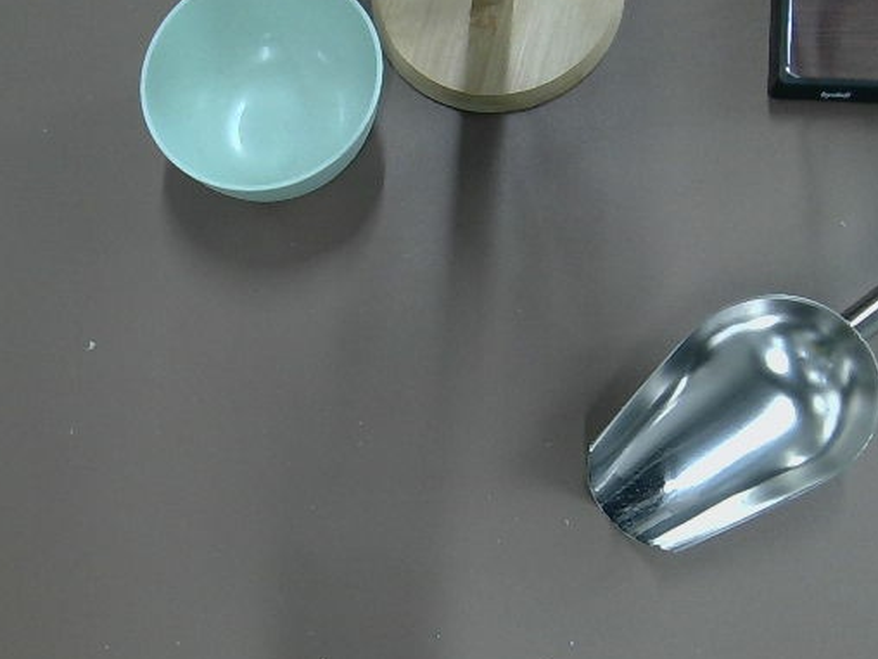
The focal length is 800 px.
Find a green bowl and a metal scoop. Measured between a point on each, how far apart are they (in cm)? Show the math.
Green bowl: pixel (261, 82), depth ≈ 48.5 cm
Metal scoop: pixel (761, 405), depth ≈ 40.9 cm
Gap in the image plane ≈ 33.2 cm
Depth gap = 48.5 - 40.9 = 7.6 cm
Total distance = √(gap in the image plane² + depth gap²) = √(33.2² + 7.6²) = 34.1 cm
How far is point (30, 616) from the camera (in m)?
0.458
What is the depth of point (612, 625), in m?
0.423
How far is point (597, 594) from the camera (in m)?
0.427
